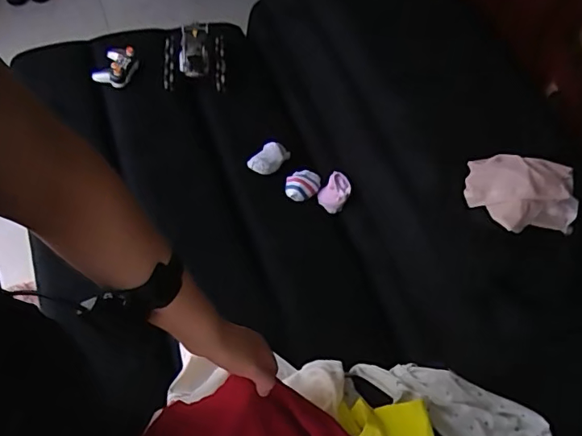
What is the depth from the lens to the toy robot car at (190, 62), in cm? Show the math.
Edges: (221, 32), (165, 90)
Real size across the view ≈ 20.5 cm
Apparent size = sqrt((221 - 165)^2 + (90 - 32)^2) = 81 px
Focal length ≈ 510 px
Depth = focal length * real size / apparent size = 510 * 20.5 / 81 = 129.1 cm
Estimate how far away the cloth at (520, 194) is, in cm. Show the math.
Edges: (464, 199), (577, 199)
Real size across the view ≈ 18.2 cm
Apparent size = 577 - 464 = 113 px
Depth = focal length * real size / apparent size = 510 * 18.2 / 113 = 82.1 cm
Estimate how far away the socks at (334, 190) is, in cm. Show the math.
Edges: (347, 177), (324, 209)
Real size across the view ≈ 9.2 cm
Apparent size = sqrt((347 - 324)^2 + (209 - 177)^2) = 39 px
Depth = focal length * real size / apparent size = 510 * 9.2 / 39 = 120.3 cm
